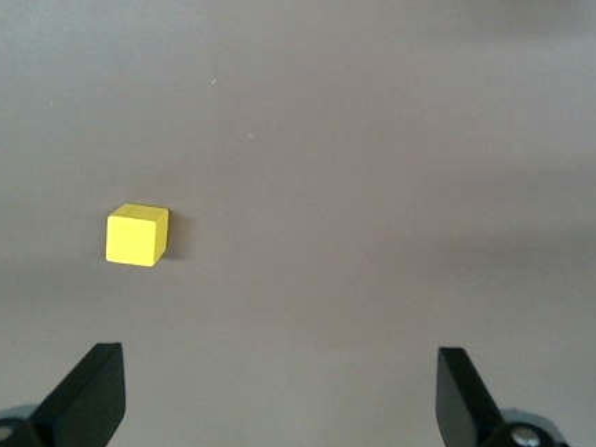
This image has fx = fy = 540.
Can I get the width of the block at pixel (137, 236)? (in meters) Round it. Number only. 0.06
